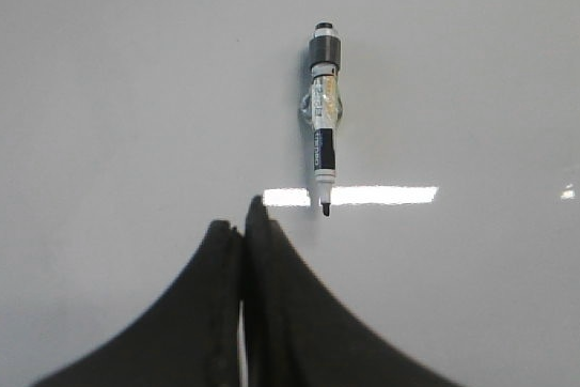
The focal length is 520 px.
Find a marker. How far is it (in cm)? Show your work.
Position in the image: (325, 44)
Edge pixels: (324, 22), (324, 215)
Size in pixels = 215 - 22 = 193 px
Physical size ≈ 13.7 cm
Depth = focal length × physical size / size in pixels = 520 × 13.7 / 193 = 36.9 cm
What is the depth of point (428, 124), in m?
0.39
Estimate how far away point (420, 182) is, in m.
0.38
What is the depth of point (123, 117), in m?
0.38
